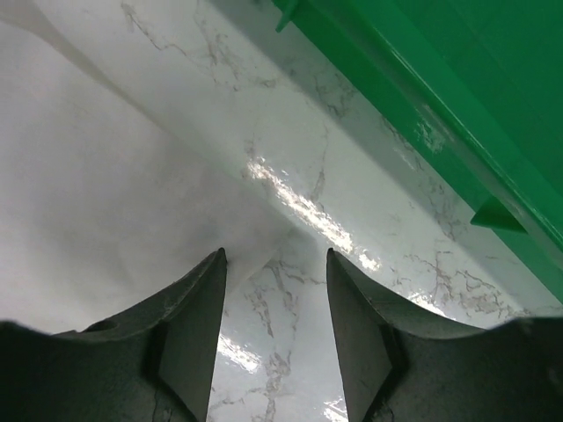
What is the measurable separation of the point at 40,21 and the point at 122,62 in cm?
3.1

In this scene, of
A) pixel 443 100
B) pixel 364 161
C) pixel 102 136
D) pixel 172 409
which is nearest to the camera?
pixel 172 409

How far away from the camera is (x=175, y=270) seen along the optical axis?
15.0 centimetres

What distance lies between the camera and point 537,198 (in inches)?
4.23

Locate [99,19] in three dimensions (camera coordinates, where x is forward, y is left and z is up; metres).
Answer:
(0.131, 0.069, 0.074)

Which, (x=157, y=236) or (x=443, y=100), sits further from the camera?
(x=157, y=236)

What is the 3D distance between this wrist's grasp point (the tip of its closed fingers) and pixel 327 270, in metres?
0.02

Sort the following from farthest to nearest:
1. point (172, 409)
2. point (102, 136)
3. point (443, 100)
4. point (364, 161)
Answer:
point (364, 161) > point (102, 136) > point (443, 100) > point (172, 409)

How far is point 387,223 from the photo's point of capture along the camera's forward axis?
168 millimetres

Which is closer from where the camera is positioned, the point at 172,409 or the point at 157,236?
the point at 172,409

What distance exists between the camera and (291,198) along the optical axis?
0.16 metres

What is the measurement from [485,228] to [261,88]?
0.14 metres

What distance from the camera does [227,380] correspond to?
0.535 feet

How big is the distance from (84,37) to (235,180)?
80 millimetres

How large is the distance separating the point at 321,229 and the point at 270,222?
0.03m

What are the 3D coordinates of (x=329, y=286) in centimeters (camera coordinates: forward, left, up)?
(13.9, -2.0, -3.0)

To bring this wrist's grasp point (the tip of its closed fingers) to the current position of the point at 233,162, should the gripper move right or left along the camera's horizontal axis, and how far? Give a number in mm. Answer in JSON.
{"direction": "left", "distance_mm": 18}

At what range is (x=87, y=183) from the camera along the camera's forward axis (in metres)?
0.14

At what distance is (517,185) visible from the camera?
0.346 ft

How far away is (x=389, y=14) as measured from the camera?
0.293 ft

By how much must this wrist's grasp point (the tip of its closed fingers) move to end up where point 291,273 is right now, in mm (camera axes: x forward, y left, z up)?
(13, -7, -8)

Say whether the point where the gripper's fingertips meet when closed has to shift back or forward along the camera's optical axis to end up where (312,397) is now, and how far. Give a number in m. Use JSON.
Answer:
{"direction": "forward", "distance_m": 0.025}

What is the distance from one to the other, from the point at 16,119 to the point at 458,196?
0.20 meters

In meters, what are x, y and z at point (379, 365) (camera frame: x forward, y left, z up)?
(0.070, -0.021, -0.032)

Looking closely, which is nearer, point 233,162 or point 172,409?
point 172,409

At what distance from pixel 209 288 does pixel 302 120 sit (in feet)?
0.27

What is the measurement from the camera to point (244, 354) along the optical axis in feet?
0.54
